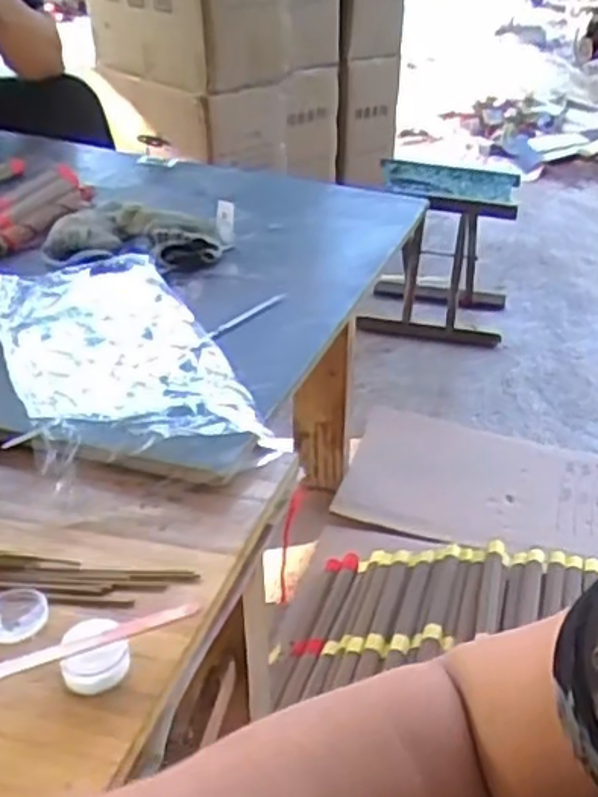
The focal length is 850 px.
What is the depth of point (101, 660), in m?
0.481
